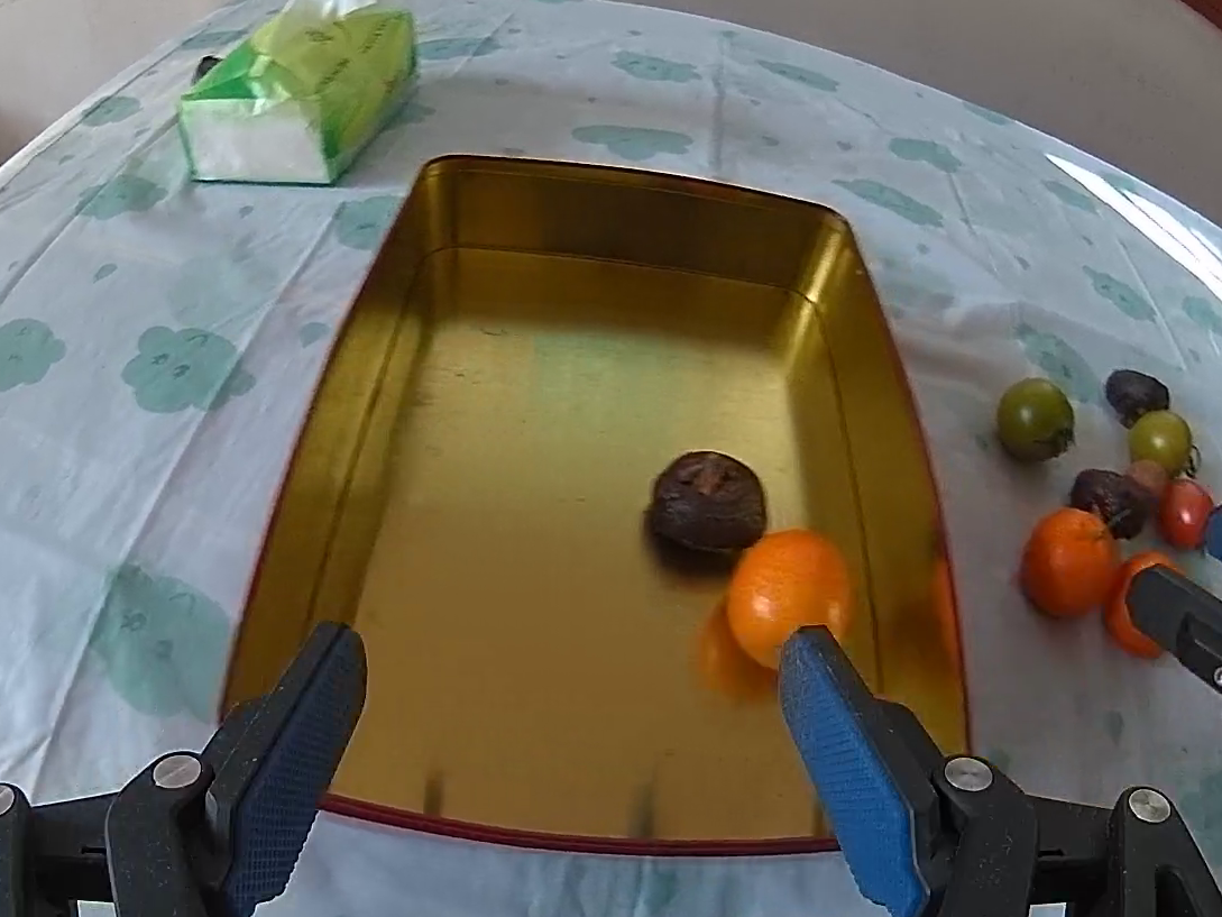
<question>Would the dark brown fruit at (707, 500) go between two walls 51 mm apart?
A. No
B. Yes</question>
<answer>B</answer>
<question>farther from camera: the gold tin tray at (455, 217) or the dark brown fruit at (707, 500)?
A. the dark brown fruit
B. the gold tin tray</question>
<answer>B</answer>
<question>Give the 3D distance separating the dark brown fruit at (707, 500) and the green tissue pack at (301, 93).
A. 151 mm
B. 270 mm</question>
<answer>B</answer>
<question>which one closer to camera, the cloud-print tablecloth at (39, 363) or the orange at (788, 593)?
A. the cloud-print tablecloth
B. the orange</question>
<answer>B</answer>
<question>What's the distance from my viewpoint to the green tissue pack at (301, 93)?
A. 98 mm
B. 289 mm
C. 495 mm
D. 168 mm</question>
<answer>B</answer>
